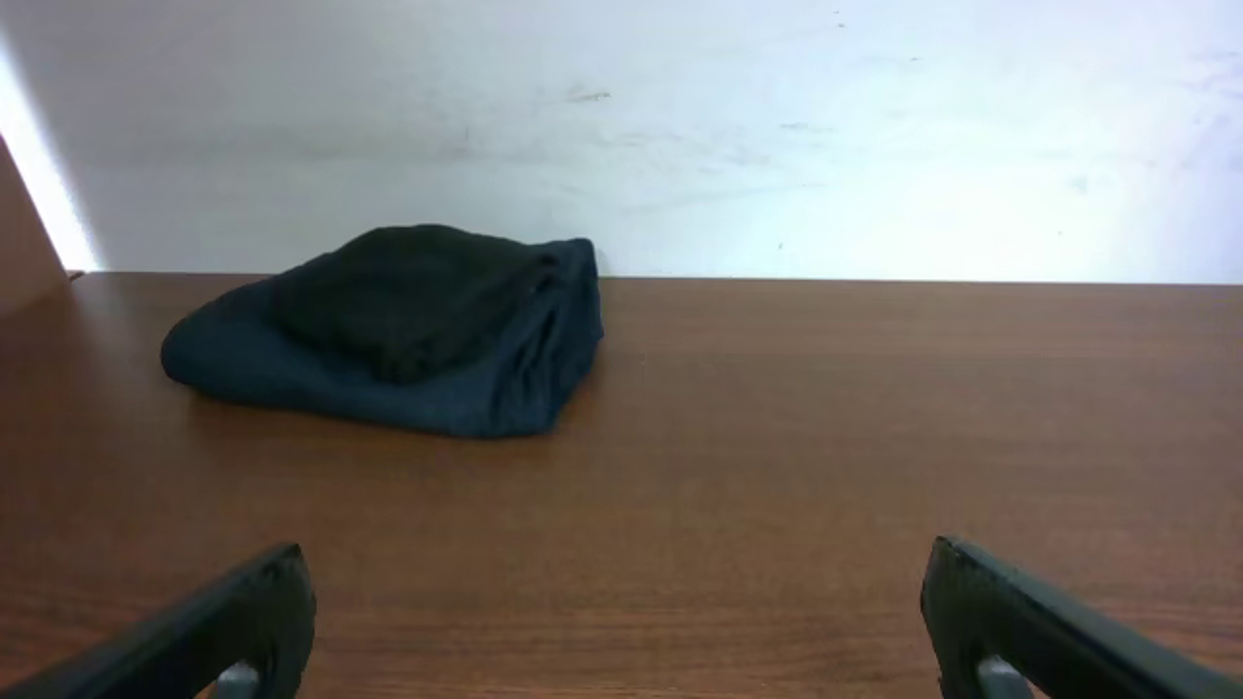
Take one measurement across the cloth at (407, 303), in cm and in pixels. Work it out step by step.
Actual size: about 17.4 cm
Edge pixels: (272, 303), (523, 303)
Size in pixels = 523 - 272 = 251 px
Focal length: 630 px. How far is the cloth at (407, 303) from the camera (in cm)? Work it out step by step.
Depth = focal length * actual size / size in pixels = 630 * 17.4 / 251 = 43.7 cm
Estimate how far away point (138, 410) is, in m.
0.429
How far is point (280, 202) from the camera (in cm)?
60.7
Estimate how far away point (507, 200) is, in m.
0.598
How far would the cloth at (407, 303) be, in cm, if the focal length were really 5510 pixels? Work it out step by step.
Depth = focal length * actual size / size in pixels = 5510 * 17.4 / 251 = 382.0 cm
